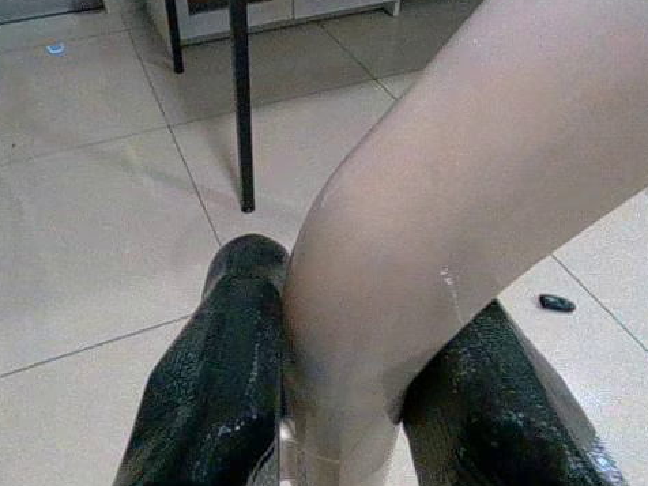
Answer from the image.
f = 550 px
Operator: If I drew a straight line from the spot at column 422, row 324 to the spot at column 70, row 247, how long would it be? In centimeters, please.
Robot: They're about 95.9 cm apart.
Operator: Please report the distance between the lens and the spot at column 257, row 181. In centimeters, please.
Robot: About 103.4 cm from the camera.
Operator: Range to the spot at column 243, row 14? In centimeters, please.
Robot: Approximately 76.2 cm.
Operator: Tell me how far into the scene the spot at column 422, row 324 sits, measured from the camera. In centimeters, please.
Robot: Roughly 6.3 cm.
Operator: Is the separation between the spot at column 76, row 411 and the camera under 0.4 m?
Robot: no
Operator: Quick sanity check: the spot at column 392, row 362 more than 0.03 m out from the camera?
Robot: yes
